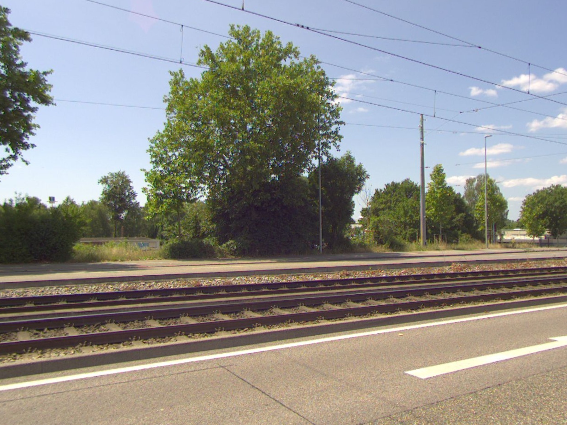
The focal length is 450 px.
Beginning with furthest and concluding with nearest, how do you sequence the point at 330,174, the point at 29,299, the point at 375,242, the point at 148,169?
the point at 375,242 > the point at 330,174 > the point at 148,169 > the point at 29,299

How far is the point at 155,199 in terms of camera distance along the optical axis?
26161mm

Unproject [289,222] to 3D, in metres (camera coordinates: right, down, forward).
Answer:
(0.42, 0.68, 32.09)

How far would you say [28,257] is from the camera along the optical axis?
21.9 meters

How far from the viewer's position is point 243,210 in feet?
98.9

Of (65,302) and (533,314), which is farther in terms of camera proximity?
(65,302)

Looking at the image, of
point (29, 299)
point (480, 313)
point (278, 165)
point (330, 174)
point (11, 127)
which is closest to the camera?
point (480, 313)

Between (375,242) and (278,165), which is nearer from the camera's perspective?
(278,165)

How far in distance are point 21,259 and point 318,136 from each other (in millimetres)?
19688

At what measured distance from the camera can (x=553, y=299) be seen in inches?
382

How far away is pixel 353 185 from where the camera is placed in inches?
1366

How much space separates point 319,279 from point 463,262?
8.92 metres

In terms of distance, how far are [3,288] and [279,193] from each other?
2148 centimetres

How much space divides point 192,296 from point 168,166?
18.1m

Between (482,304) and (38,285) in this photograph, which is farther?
(38,285)

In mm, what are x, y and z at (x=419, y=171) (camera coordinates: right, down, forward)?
(12773, -3698, 43927)

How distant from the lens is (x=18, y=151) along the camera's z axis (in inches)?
884

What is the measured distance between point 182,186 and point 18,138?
9132 millimetres

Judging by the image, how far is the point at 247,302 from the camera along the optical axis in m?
9.02

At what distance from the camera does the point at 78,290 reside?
10.7 metres

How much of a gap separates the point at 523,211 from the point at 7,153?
6133 cm

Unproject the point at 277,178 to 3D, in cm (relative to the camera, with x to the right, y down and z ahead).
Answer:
(-41, -218, 3064)

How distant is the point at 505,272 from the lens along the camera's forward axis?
17.0 metres
